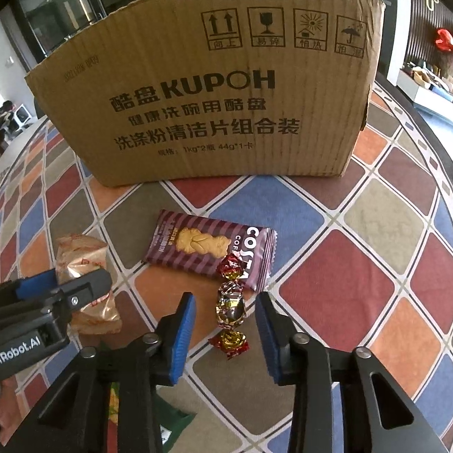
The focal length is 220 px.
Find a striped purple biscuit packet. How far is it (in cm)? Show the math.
Position in the image: (190, 243)
Edges: (154, 230), (272, 262)
Size in the image = sqrt((272 - 154)^2 + (262 - 230)^2) = 122 px
Real size ≈ 8.8 cm
Depth = focal length * real size / size in the image = 220 * 8.8 / 122 = 15.9 cm
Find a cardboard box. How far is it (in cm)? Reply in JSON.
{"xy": [168, 89], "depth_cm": 9.8}
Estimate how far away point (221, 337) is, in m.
0.12
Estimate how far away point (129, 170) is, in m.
0.17
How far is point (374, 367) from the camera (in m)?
0.05
